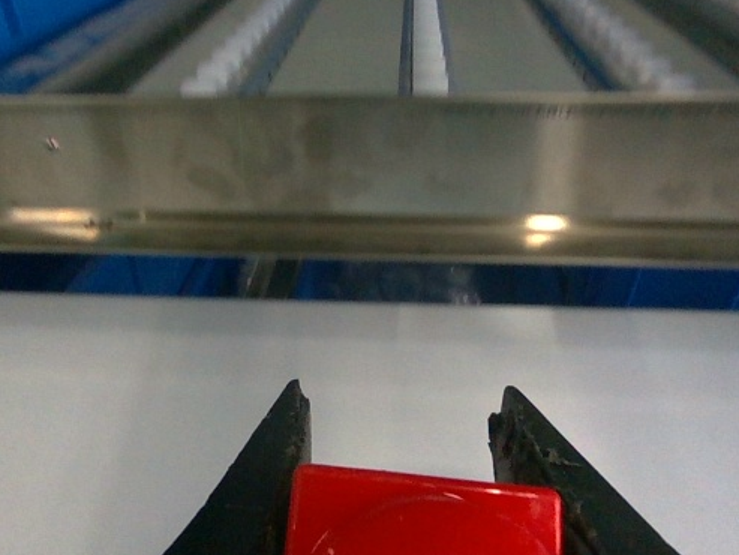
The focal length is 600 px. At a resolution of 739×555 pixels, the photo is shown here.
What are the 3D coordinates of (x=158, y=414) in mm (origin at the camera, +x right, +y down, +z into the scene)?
(-132, 86, 372)

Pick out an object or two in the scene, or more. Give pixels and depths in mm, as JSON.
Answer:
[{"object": "red block", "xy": [417, 546], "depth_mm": 65}]

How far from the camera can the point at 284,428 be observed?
79 millimetres

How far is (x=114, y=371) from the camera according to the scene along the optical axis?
1.303 ft

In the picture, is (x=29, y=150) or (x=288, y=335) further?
(x=288, y=335)

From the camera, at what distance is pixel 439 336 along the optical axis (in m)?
0.41

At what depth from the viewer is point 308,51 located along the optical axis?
1.849 feet

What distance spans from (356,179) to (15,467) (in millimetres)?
264

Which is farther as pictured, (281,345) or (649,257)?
(281,345)

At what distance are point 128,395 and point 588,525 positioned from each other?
1.204 ft

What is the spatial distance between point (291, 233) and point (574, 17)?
15.46 inches

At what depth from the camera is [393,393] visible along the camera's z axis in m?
0.38

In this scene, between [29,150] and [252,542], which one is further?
[29,150]

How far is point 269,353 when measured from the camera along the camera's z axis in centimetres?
40.6

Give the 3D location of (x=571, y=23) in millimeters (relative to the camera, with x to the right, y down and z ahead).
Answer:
(190, -240, 567)

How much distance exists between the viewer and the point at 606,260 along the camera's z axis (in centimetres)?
33.7

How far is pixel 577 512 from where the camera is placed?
69mm

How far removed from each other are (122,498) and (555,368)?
275mm
